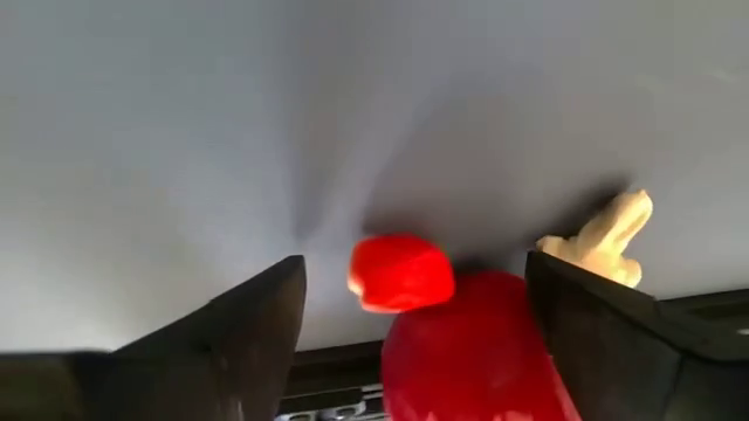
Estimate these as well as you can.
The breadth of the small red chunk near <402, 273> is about 2.9 cm.
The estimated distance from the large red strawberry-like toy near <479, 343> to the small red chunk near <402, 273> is 2.8 cm.
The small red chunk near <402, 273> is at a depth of 9.9 cm.
